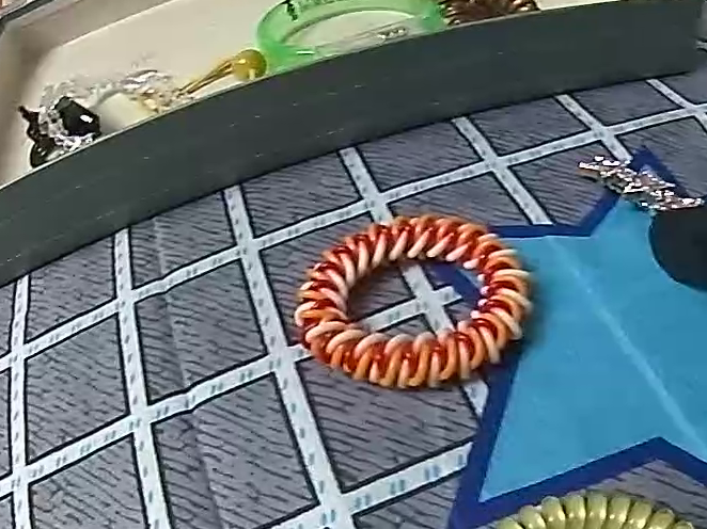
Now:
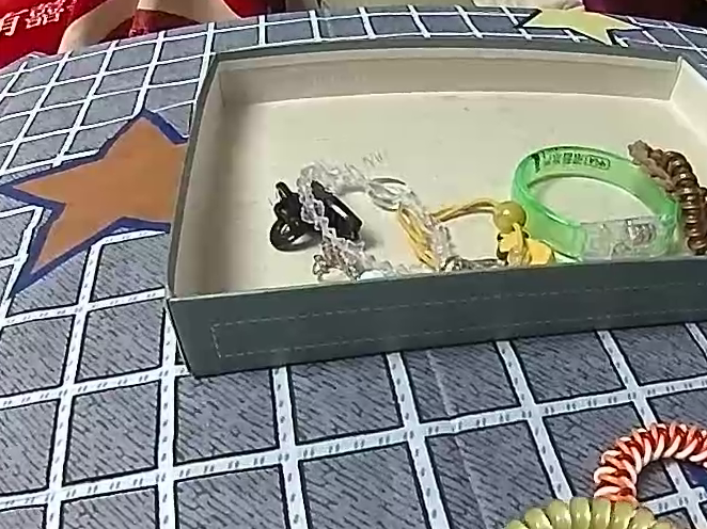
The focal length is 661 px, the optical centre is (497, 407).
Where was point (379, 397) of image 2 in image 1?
[100, 276]
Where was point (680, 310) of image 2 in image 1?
[440, 104]
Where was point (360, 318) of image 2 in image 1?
[76, 198]
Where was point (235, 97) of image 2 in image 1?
[33, 50]
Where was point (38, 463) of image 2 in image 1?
out of view
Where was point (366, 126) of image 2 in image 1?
[144, 34]
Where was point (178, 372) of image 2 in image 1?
out of view
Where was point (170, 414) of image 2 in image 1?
out of view
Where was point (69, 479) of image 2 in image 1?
out of view
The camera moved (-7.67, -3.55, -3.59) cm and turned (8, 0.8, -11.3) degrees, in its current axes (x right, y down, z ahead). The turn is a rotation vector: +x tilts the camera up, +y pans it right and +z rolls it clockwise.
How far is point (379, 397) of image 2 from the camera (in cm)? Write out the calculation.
Match in image 1: (100, 276)
Lens distortion: too large to triangulate
Estimated depth ≈ 21.1 cm
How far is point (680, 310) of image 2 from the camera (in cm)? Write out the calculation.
Match in image 1: (440, 104)
Lens distortion: too large to triangulate
Estimated depth ≈ 24.7 cm
